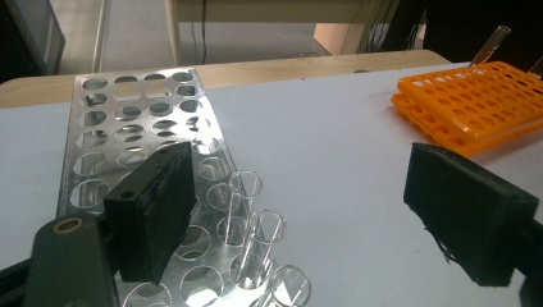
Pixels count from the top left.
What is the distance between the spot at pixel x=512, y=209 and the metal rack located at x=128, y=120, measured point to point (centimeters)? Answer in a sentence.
In the real scene, the spot at pixel x=512, y=209 and the metal rack located at x=128, y=120 are separated by 21.5 cm, point to point.

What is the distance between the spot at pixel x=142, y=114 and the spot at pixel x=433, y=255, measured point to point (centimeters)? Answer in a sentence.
In the real scene, the spot at pixel x=142, y=114 and the spot at pixel x=433, y=255 are separated by 26.8 cm, point to point.

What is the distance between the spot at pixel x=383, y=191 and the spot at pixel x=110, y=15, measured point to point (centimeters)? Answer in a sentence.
In the real scene, the spot at pixel x=383, y=191 and the spot at pixel x=110, y=15 are separated by 257.7 cm, point to point.

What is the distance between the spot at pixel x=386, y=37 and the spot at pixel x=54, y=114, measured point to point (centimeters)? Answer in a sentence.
In the real scene, the spot at pixel x=386, y=37 and the spot at pixel x=54, y=114 are separated by 152.7 cm, point to point.

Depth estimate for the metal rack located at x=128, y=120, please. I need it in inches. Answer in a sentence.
Seen from the camera, the metal rack located at x=128, y=120 lies at a depth of 8.0 in.

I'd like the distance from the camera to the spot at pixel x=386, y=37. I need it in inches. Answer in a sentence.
The z-distance from the camera to the spot at pixel x=386, y=37 is 57.0 in.

